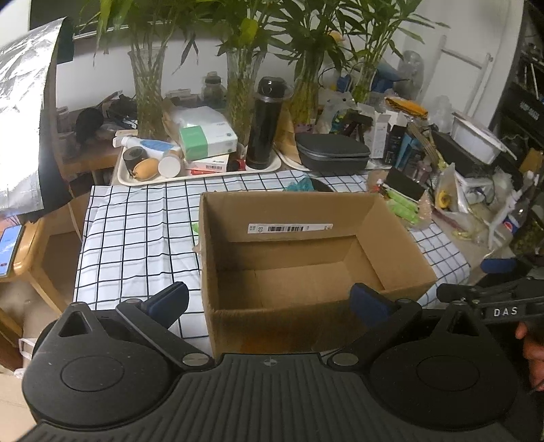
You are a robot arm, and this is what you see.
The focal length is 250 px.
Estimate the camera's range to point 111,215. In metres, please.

About 0.465 metres

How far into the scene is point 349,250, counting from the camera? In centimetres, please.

About 43.7 centimetres

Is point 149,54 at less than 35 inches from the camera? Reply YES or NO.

YES

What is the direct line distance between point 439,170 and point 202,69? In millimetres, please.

About 1066 millimetres

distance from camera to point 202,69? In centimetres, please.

About 97.6 centimetres

